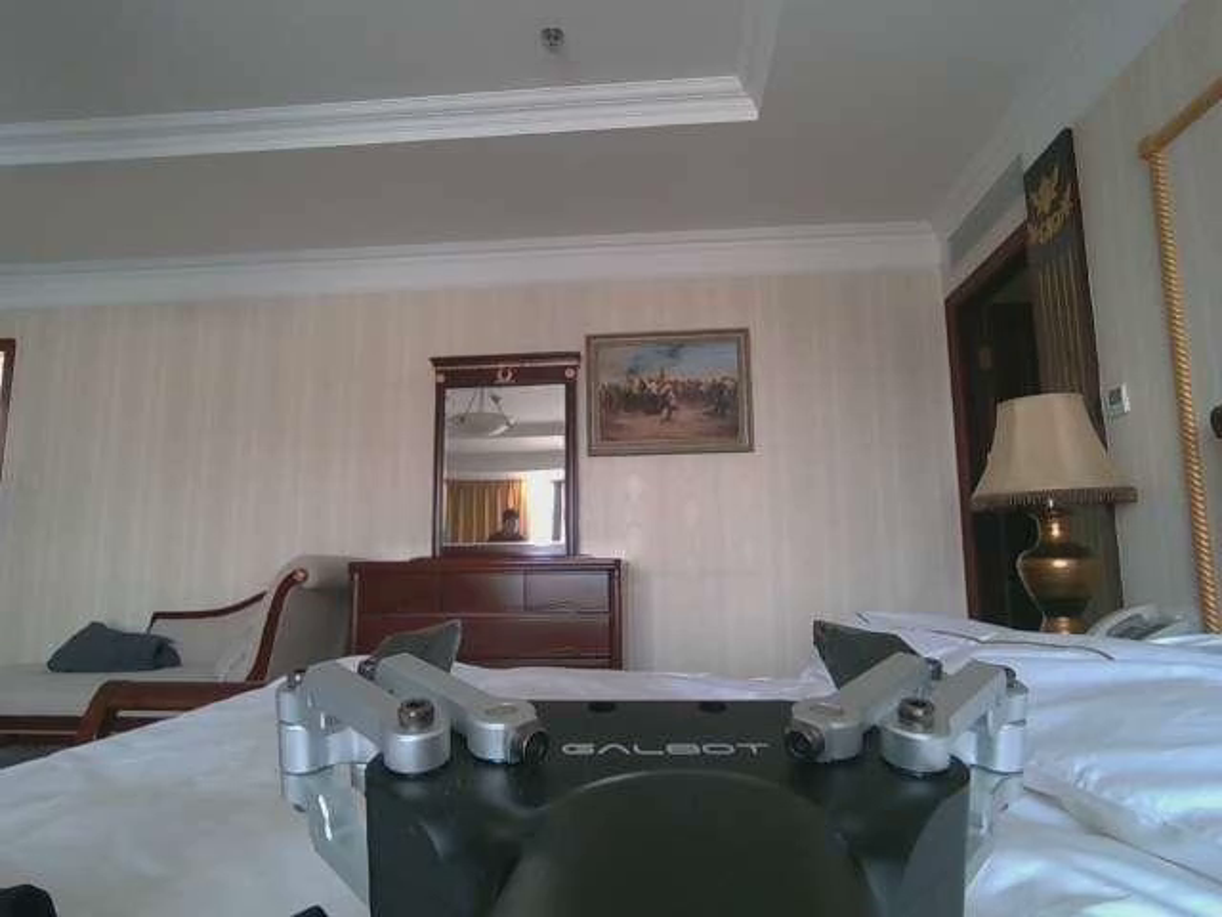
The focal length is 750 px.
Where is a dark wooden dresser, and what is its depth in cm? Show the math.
Position in the image: (527, 610)
Endpoints: (353, 607), (620, 612)
Span in the image = sqrt((620 - 353)**2 + (612 - 607)**2) = 267 px
True span ~ 109.3 cm
Distance from the camera = focal length * true span / span in the image = 750 * 109.3 / 267 = 307.0 cm
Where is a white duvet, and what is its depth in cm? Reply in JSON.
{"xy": [163, 820], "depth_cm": 59.4}
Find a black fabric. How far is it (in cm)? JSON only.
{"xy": [100, 648], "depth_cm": 323.1}
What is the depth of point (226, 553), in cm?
358.6
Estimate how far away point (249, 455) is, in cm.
365.0
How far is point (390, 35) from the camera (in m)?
2.41
